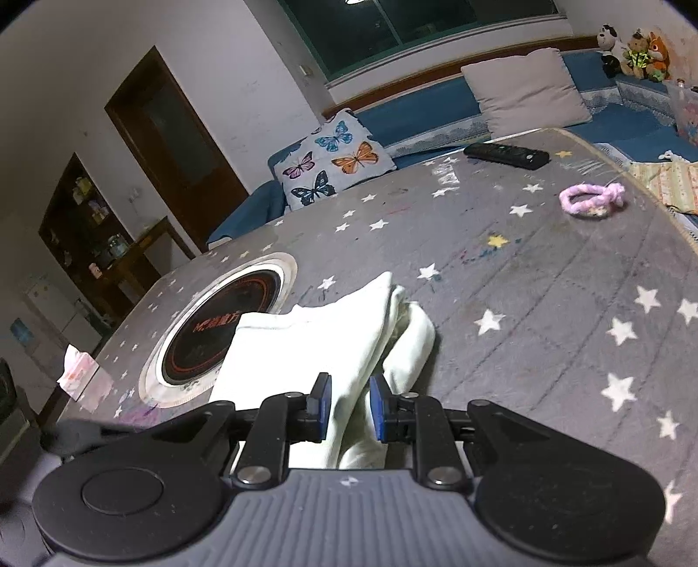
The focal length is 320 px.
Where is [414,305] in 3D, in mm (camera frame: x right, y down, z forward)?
(49, 2, 240)

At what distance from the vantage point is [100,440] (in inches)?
5.50

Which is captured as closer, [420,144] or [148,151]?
[420,144]

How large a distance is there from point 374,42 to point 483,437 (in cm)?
284.7

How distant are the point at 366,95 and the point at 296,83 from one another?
48.9 cm

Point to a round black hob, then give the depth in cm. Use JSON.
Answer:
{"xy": [218, 332], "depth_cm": 44.0}

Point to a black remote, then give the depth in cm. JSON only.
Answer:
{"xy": [506, 156], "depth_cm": 39.6}

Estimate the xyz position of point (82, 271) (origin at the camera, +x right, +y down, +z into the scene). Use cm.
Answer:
(-393.7, -45.8, 357.8)

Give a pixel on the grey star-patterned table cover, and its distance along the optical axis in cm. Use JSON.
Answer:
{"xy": [545, 305], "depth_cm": 20.6}

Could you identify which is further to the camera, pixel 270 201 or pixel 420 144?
pixel 270 201

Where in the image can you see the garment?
(314, 340)

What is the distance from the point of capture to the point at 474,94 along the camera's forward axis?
138.5cm

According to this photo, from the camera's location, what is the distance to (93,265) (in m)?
2.325

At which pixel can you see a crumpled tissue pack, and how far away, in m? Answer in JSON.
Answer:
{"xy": [81, 375], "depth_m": 0.590}

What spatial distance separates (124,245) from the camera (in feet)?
8.776

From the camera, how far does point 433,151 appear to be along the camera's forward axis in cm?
162.2

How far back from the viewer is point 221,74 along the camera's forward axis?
1733 millimetres

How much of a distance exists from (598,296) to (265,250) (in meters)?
0.537

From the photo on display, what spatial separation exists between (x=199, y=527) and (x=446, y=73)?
2.290 m

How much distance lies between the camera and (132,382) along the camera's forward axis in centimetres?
46.0

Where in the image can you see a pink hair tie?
[591,199]

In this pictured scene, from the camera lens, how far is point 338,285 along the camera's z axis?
364mm

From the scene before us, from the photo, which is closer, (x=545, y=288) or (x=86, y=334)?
(x=545, y=288)
